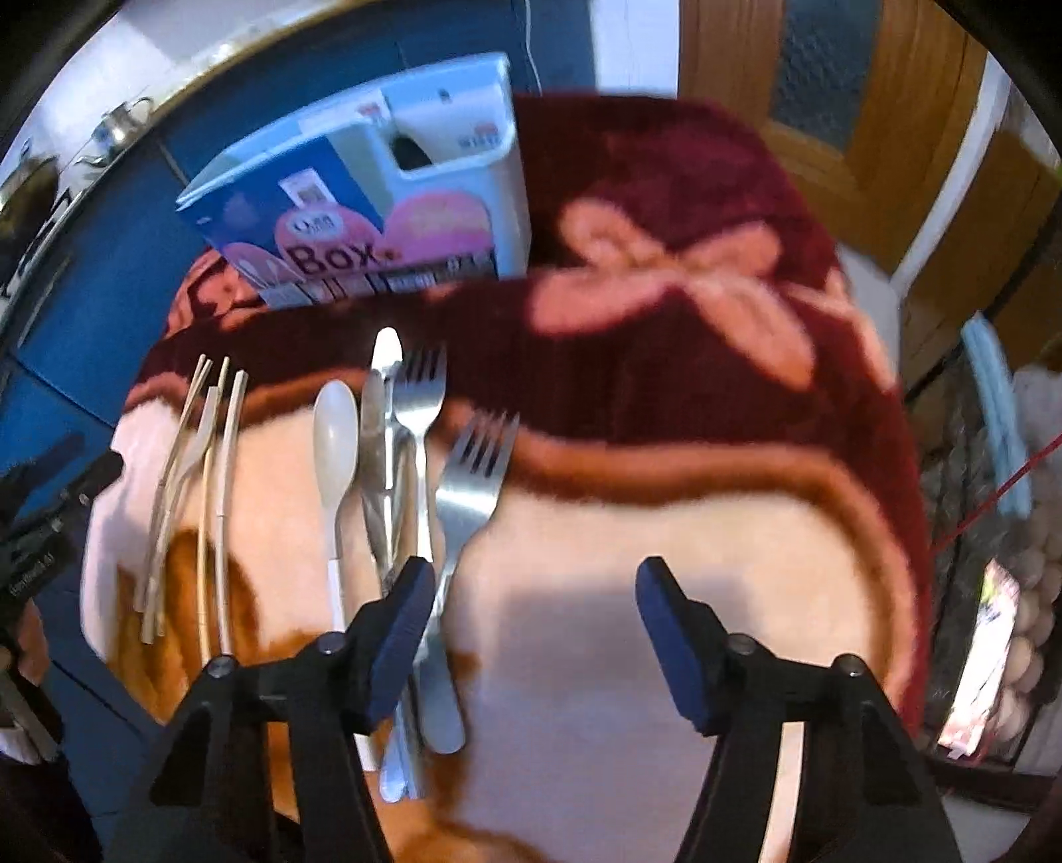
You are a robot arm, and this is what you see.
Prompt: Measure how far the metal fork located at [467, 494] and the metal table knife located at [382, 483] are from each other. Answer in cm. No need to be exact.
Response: 4 cm

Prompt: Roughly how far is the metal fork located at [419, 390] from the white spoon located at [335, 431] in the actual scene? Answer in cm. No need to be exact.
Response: 4 cm

